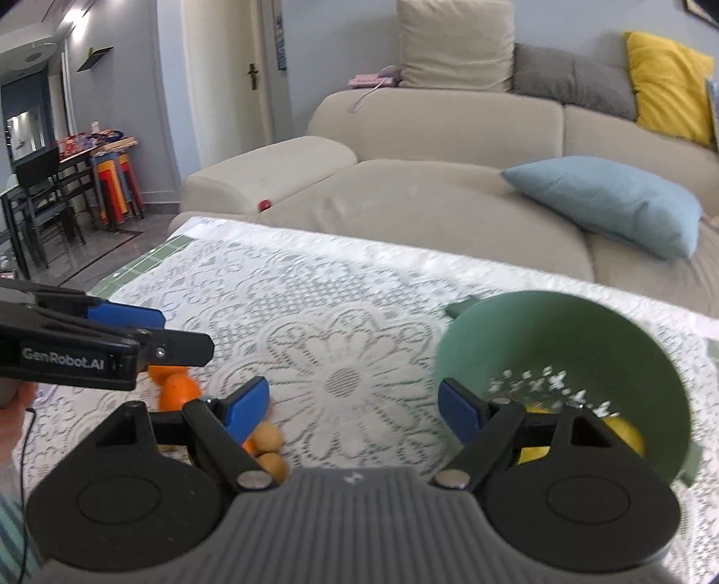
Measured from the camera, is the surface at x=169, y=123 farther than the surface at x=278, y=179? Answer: yes
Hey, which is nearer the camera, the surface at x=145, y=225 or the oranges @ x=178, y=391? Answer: the oranges @ x=178, y=391
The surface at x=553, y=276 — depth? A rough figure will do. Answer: 42 cm
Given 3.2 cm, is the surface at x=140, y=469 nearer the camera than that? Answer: no
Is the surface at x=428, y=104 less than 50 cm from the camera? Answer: no
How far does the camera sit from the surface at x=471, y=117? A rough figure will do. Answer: 99 cm
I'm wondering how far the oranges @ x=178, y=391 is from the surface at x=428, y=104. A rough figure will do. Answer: 119 cm
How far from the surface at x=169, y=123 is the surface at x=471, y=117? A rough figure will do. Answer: 193 cm
